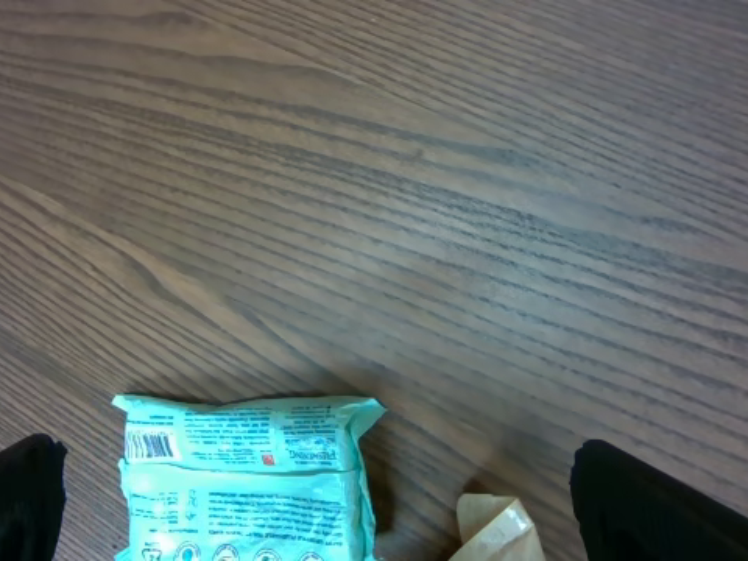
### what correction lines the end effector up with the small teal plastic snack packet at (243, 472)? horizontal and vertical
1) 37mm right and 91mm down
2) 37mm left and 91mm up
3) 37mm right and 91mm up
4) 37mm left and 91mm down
4

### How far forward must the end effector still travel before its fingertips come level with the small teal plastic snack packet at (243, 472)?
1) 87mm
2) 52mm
1

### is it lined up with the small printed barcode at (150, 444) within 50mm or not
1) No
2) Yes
1

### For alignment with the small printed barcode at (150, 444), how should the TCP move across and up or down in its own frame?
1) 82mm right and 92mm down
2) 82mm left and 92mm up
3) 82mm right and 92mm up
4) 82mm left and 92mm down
4

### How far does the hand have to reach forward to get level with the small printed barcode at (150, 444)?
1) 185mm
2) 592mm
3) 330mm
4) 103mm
4

